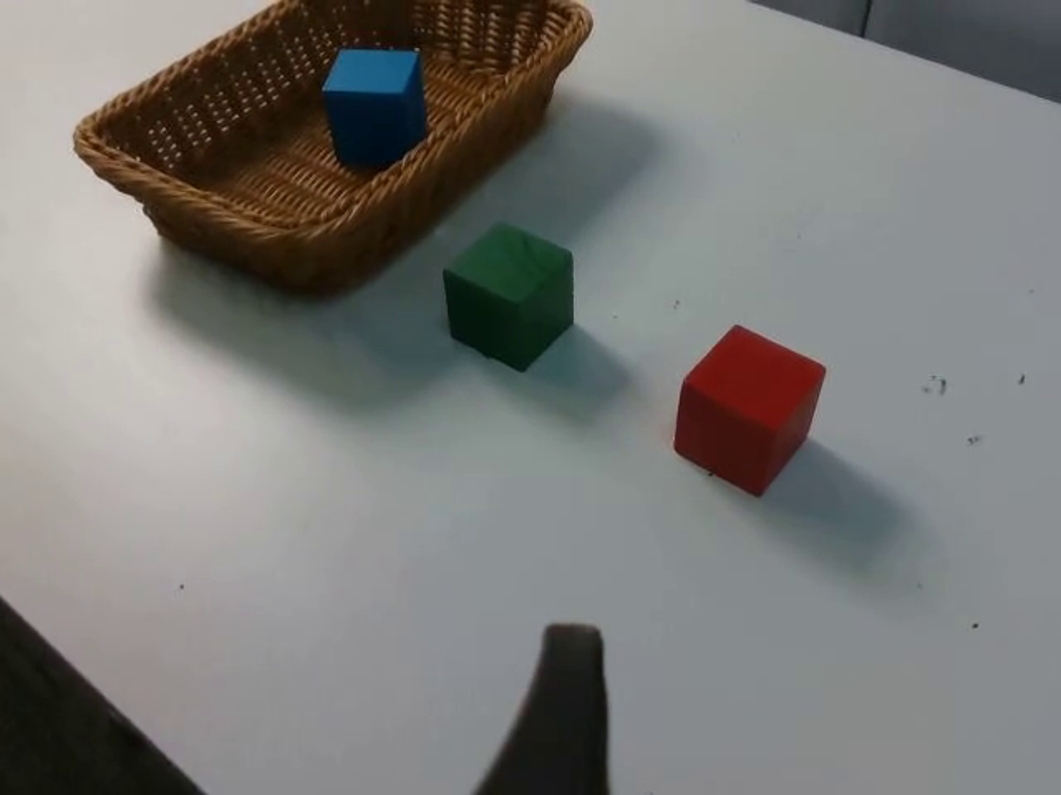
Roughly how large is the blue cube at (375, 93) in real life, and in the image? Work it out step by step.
Actual size ≈ 7.0 cm
Edges: (375, 50), (375, 166)
Size in the image = 166 - 50 = 116 px
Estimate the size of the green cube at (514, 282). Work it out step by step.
Actual size ≈ 6.7 cm
Edges: (483, 352), (535, 238)
Size in the image = √((535 - 483)² + (352 - 238)²) = 125 px
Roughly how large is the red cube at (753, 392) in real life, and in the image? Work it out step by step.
Actual size ≈ 6.8 cm
Edges: (713, 472), (777, 345)
Size in the image = √((777 - 713)² + (472 - 345)²) = 142 px
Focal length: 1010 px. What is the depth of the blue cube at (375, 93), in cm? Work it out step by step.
Distance from the camera = focal length · actual size / size in the image = 1010 · 7.0 / 116 = 60.9 cm
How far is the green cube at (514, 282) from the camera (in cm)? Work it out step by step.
Distance from the camera = focal length · actual size / size in the image = 1010 · 6.7 / 125 = 54.1 cm
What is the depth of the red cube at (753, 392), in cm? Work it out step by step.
Distance from the camera = focal length · actual size / size in the image = 1010 · 6.8 / 142 = 48.4 cm
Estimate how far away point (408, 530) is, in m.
0.48
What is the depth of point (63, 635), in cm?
44.6
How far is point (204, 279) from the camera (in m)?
0.60
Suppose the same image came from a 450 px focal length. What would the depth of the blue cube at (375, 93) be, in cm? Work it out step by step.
Distance from the camera = focal length · actual size / size in the image = 450 · 7.0 / 116 = 27.2 cm
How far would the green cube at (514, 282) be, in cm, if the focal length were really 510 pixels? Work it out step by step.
Distance from the camera = focal length · actual size / size in the image = 510 · 6.7 / 125 = 27.3 cm
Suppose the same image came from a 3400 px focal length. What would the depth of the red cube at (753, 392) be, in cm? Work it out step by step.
Distance from the camera = focal length · actual size / size in the image = 3400 · 6.8 / 142 = 162.8 cm
